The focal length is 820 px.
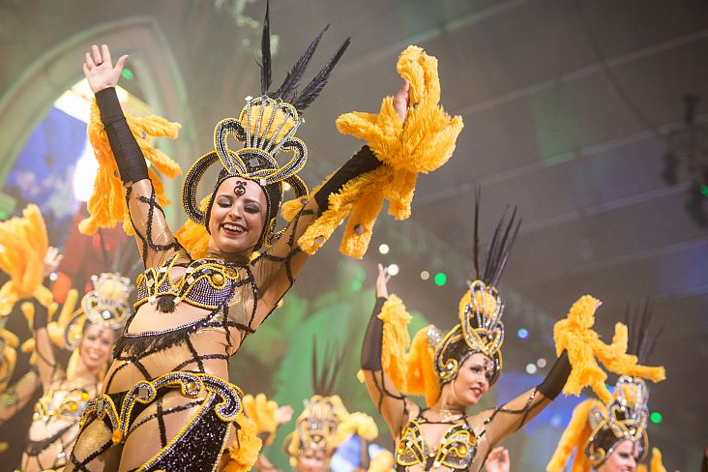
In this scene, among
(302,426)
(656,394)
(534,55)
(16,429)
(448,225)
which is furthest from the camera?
(656,394)

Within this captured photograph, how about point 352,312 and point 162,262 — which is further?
point 352,312

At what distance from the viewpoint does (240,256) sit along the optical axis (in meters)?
2.58

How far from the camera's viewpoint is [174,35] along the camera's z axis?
230 inches

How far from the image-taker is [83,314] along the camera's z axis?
4.66m

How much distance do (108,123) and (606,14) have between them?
16.7ft

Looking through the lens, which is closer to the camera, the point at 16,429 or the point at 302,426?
the point at 16,429

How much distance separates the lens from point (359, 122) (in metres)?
2.59

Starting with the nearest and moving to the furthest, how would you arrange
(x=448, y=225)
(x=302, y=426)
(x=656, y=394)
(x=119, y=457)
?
(x=119, y=457) → (x=302, y=426) → (x=448, y=225) → (x=656, y=394)

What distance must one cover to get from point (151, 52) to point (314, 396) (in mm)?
2652

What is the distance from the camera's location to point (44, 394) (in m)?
4.36

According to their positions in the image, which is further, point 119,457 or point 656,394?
point 656,394

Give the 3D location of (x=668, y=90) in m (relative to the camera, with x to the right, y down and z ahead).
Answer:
(2.84, -1.31, 7.30)

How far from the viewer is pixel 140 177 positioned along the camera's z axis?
2.62 m

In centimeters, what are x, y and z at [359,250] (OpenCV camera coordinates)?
(2, 5, 269)

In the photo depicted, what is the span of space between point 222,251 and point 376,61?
4.40 meters

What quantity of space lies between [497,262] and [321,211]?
1.71 metres

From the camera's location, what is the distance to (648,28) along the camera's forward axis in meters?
6.74

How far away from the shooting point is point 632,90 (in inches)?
288

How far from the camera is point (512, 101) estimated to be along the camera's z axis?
7.37m

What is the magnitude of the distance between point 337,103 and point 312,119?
243 mm

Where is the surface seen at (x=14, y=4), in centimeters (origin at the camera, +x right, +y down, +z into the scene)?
(-201, -137, 492)

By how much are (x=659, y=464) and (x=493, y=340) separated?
3061 millimetres
